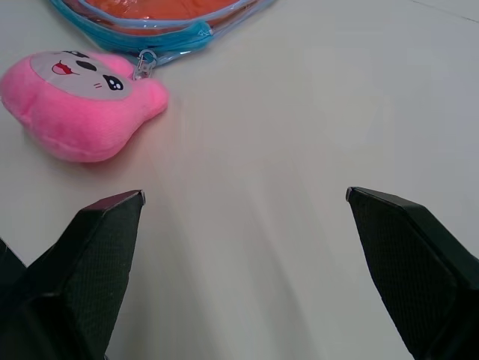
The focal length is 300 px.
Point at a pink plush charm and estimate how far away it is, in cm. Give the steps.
Position in the image: (78, 101)
Endpoints: (41, 52), (126, 141)
Size in the image = √((126 - 41)² + (141 - 52)²) = 123 px
True size ≈ 7.4 cm
Distance from the camera = focal length · true size / size in the image = 300 · 7.4 / 123 = 18.0 cm
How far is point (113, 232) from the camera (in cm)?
7.5
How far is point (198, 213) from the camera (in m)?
0.199
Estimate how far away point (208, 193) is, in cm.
20.6
